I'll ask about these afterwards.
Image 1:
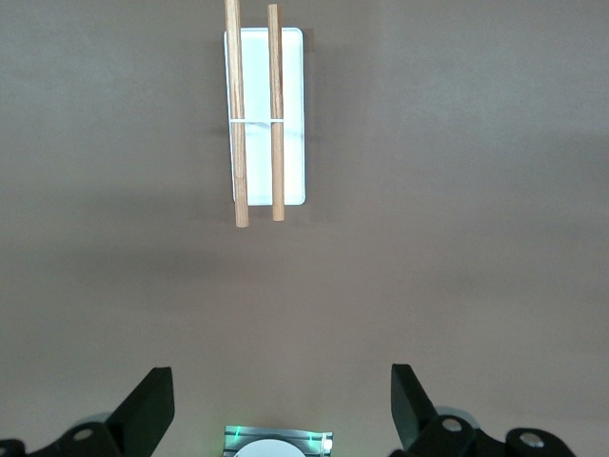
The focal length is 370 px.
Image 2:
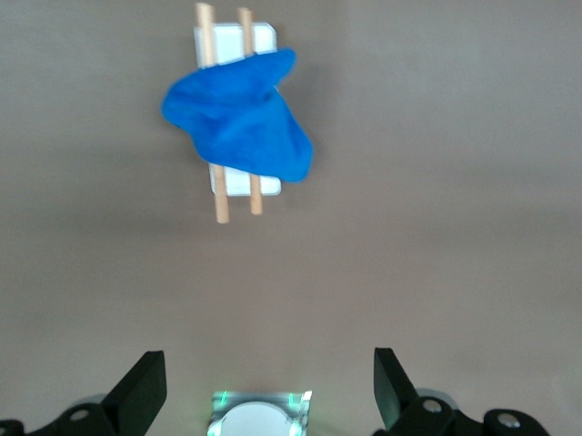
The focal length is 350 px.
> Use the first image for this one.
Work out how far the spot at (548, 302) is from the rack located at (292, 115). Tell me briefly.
About 504 millimetres.
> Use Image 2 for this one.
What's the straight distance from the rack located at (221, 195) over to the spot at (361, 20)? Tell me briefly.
roughly 313 millimetres
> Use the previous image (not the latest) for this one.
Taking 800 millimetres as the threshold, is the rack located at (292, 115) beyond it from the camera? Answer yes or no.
No
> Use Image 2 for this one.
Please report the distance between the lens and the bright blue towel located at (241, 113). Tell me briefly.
About 392 millimetres from the camera.
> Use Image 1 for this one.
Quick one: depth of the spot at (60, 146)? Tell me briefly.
Depth: 530 millimetres.
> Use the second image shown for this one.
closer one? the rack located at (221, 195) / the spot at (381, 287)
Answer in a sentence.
The nearer one is the rack located at (221, 195).
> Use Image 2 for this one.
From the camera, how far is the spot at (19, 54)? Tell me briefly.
480 millimetres from the camera.
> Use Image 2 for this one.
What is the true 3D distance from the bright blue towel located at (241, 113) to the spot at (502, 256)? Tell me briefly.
Close to 517 millimetres.
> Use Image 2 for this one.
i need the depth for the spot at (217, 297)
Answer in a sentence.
It's roughly 620 millimetres from the lens.
